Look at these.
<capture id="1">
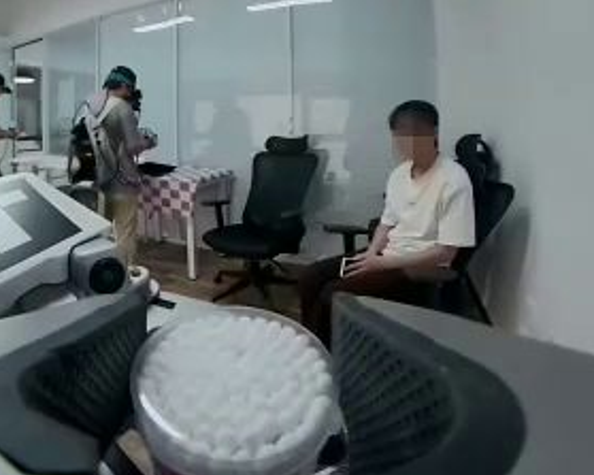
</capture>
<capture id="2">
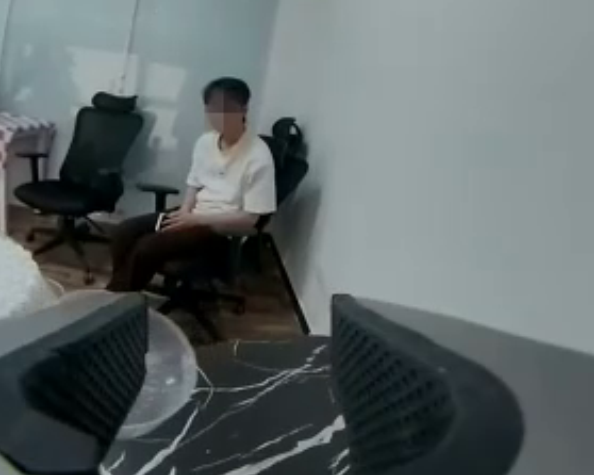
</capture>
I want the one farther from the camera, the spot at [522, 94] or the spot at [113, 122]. the spot at [113, 122]
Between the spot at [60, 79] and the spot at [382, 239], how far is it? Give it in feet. 8.7ft
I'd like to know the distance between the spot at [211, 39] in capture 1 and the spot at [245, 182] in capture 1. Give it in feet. 4.6ft
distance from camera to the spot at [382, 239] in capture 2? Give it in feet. 4.0ft
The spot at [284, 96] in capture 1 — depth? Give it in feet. 8.3ft
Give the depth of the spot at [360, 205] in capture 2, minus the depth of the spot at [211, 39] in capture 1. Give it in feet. -3.6ft
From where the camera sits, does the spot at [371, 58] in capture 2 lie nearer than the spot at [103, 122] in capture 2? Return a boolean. true
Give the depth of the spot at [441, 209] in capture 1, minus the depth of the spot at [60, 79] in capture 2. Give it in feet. -2.0ft
